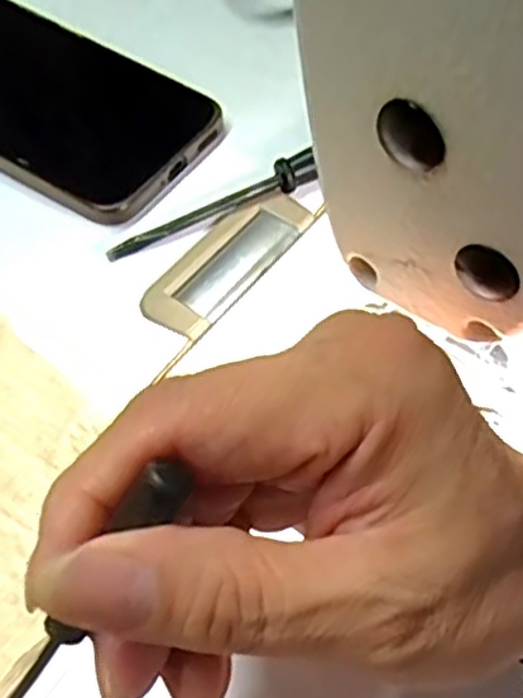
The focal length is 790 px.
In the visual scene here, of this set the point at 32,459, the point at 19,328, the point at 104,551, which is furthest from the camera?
the point at 19,328

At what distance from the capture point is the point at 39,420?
0.904 ft

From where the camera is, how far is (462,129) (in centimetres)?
15.4

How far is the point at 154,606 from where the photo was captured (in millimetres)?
135

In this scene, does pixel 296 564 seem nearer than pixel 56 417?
Yes

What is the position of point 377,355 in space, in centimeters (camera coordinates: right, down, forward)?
(2.2, 0.2, 15.1)

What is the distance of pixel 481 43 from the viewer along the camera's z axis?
0.456 ft

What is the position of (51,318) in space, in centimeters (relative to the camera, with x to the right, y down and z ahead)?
(-7.6, -1.0, 30.3)

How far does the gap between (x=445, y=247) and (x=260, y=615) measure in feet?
0.300

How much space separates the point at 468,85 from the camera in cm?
14.6

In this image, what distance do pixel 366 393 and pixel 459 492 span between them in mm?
27

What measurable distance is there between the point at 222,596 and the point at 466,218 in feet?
0.304

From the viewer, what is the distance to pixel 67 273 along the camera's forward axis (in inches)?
12.41

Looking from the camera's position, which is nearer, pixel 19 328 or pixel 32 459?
pixel 32 459

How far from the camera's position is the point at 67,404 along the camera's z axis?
0.278m

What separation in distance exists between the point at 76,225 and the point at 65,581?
219 mm

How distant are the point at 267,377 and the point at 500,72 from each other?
0.218ft

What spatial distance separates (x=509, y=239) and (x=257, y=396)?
64 millimetres

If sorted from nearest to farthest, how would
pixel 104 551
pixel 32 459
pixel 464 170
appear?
1. pixel 104 551
2. pixel 464 170
3. pixel 32 459

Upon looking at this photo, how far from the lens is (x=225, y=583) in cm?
13.7

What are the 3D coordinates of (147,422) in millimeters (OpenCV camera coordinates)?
(-20, 14, 144)

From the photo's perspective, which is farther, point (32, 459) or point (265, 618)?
point (32, 459)

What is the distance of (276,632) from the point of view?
5.46 inches
